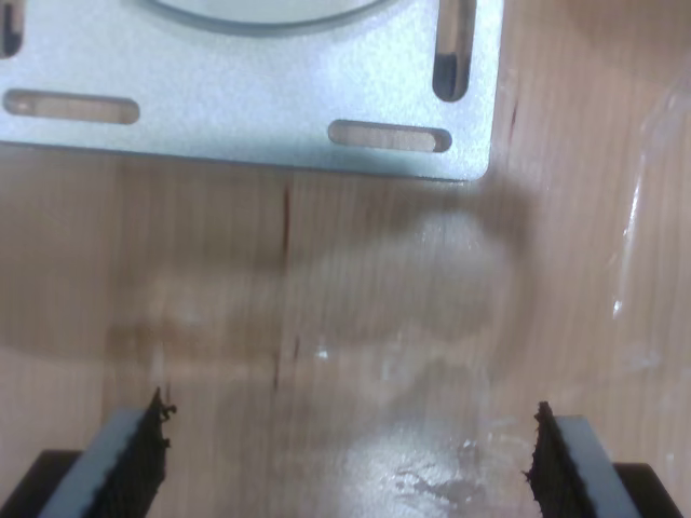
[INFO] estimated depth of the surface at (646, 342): 18.2 cm
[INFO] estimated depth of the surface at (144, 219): 16.5 cm
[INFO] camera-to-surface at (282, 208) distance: 16.8 cm
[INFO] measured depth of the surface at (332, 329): 17.3 cm
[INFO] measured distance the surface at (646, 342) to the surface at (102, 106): 15.4 cm
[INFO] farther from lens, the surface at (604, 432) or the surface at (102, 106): the surface at (604, 432)
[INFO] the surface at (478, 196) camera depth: 17.3 cm
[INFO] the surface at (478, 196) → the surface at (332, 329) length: 5.2 cm
